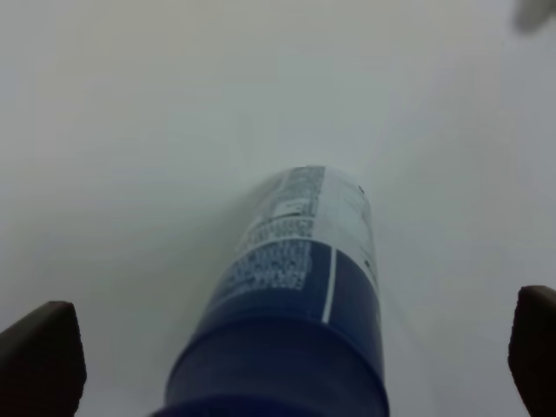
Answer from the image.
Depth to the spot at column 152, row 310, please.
approximately 26.7 centimetres
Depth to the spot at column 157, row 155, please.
approximately 24.6 centimetres
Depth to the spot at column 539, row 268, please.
approximately 24.1 centimetres
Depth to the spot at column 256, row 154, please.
approximately 24.1 centimetres
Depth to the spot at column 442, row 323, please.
approximately 25.4 centimetres
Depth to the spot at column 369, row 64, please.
approximately 22.6 centimetres
